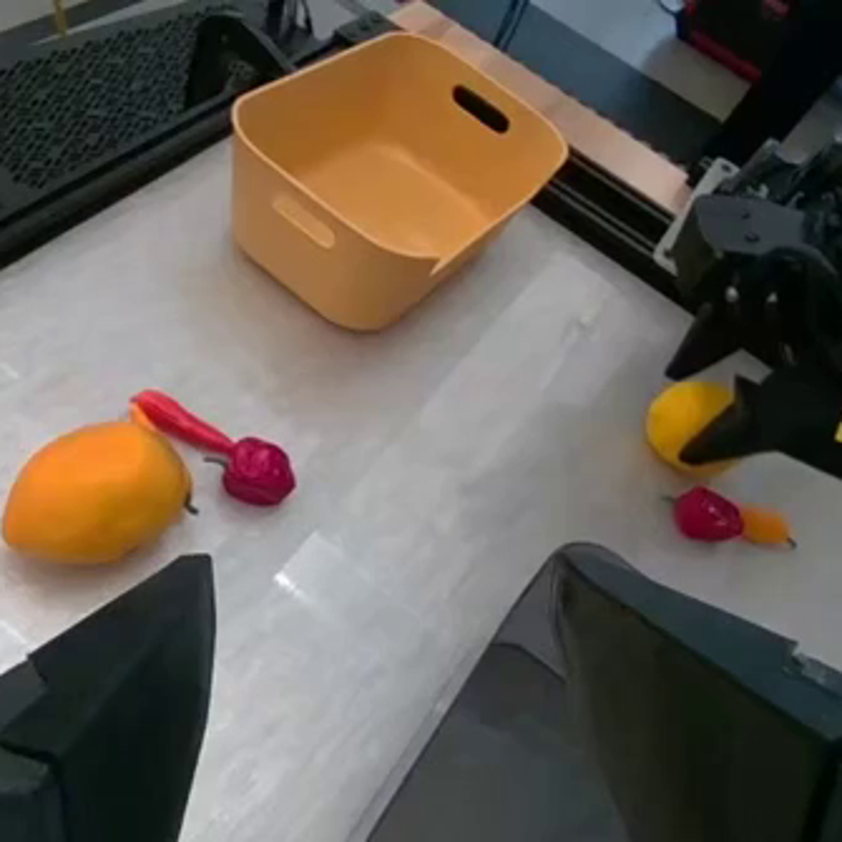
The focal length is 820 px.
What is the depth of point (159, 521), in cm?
35.1
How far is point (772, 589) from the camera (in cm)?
46.1
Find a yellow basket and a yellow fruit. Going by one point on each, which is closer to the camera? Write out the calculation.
Yellow basket: pixel (395, 154), depth ≈ 58.8 cm
Yellow fruit: pixel (101, 491), depth ≈ 32.9 cm
Comparison: 32.9 < 58.8
Closer to the camera: yellow fruit
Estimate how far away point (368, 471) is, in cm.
43.2
